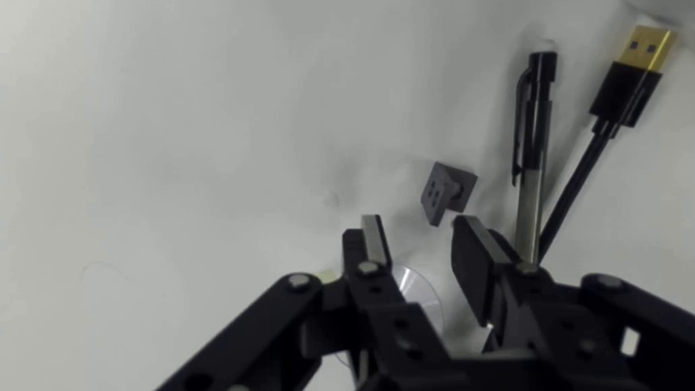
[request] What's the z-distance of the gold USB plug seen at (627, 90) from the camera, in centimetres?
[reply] 15.3cm
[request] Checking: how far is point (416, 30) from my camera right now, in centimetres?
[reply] 15.9cm
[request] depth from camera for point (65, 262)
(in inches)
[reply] 7.6in
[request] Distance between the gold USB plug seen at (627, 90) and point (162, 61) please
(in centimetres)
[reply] 15.9cm
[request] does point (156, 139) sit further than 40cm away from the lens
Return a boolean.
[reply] false
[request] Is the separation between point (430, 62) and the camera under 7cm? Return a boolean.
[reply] false
